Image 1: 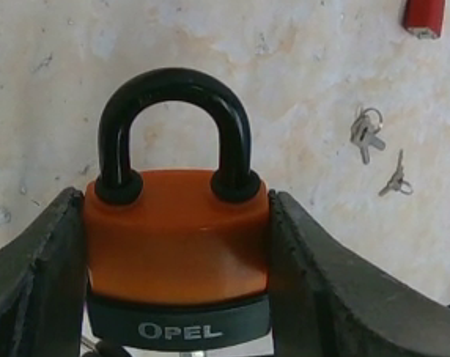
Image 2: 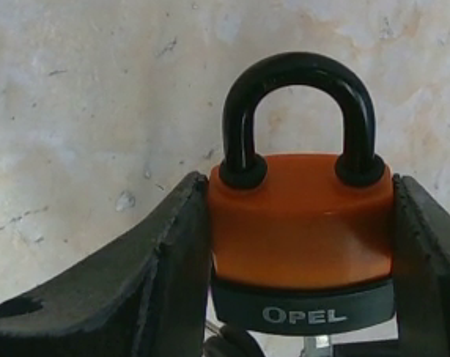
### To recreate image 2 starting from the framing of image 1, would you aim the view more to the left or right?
Left

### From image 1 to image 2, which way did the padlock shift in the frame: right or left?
Right

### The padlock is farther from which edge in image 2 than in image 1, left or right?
Left

